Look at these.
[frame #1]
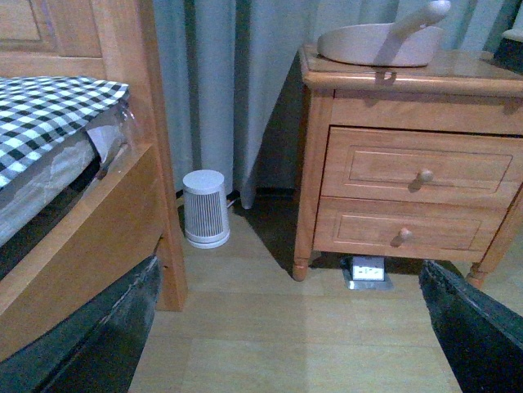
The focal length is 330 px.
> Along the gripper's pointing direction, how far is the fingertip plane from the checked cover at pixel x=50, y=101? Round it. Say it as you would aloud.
Twelve inches
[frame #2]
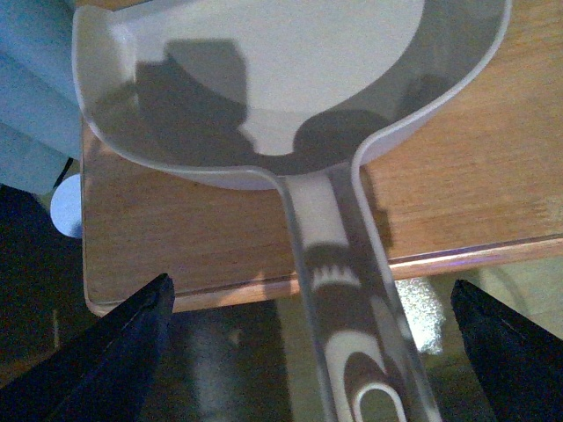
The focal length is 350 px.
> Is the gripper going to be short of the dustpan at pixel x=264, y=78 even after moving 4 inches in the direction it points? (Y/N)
Y
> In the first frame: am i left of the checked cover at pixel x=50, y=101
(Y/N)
N
